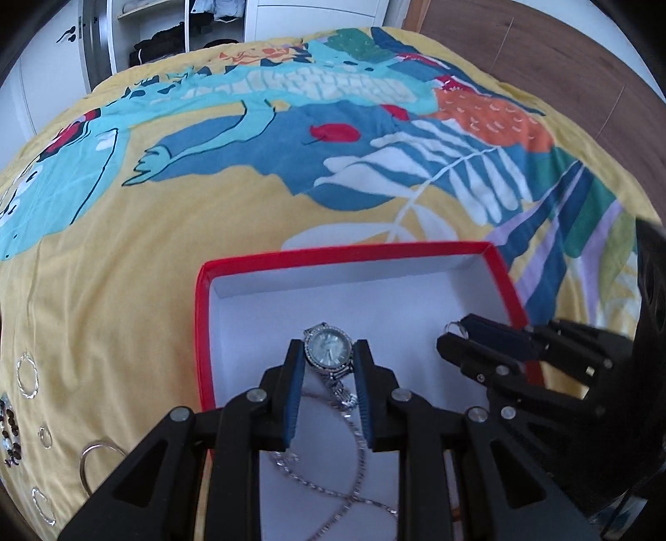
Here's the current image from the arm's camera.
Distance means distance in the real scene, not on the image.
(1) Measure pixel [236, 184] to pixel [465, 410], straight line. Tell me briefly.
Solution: The distance separating pixel [236, 184] and pixel [465, 410] is roughly 25.3 cm.
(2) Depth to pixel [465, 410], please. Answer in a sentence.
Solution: The estimated depth of pixel [465, 410] from the camera is 14.3 cm.
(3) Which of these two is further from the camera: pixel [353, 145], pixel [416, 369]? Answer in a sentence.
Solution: In terms of distance to the camera, between pixel [353, 145] and pixel [416, 369] the larger belongs to pixel [353, 145].
